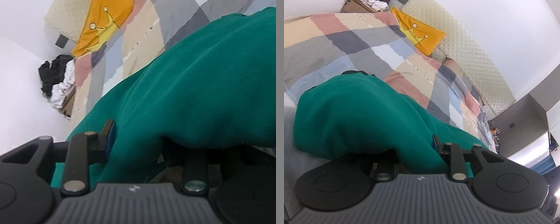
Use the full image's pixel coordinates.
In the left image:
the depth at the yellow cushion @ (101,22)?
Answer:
1.22 metres
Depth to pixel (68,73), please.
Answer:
1.58 metres
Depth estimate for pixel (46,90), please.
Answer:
1.64 metres
